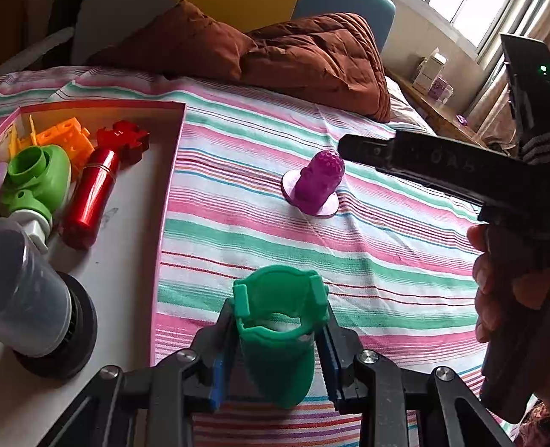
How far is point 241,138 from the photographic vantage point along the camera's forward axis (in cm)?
25.2

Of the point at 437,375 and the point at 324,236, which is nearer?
the point at 437,375

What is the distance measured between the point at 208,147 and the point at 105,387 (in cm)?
20.5

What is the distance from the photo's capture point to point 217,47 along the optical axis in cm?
28.5

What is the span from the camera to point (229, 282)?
0.151 metres

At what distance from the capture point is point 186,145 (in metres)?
0.215

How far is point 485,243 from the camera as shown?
0.116 metres

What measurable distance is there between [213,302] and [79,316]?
0.245ft

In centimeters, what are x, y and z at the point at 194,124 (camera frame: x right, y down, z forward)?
(-8.0, -9.9, 23.8)

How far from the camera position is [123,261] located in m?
0.132

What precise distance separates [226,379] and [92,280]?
0.099 m

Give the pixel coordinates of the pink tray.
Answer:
[165, 177]

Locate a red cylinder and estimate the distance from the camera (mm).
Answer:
[89,195], 125 mm

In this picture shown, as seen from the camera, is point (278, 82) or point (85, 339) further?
point (278, 82)

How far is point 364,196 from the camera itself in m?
0.269

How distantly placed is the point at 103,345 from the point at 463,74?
6.184 feet

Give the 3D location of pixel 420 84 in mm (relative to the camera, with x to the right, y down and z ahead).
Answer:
(650, -639, 925)

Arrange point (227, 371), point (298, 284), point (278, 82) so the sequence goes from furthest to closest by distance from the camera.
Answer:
point (278, 82) → point (298, 284) → point (227, 371)

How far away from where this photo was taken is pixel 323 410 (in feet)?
0.380
